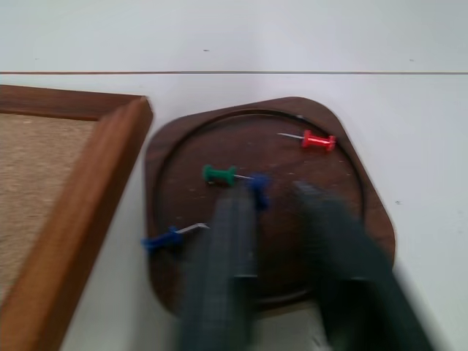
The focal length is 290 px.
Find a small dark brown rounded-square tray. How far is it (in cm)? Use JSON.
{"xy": [244, 142], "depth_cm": 13.6}
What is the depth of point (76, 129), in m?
0.136
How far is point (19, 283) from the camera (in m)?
0.094
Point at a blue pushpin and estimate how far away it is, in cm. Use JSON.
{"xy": [171, 238], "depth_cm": 10.7}
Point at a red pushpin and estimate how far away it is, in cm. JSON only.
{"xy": [309, 139], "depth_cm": 13.2}
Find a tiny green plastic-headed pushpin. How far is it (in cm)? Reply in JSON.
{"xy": [212, 175], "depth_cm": 12.3}
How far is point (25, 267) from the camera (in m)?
0.097
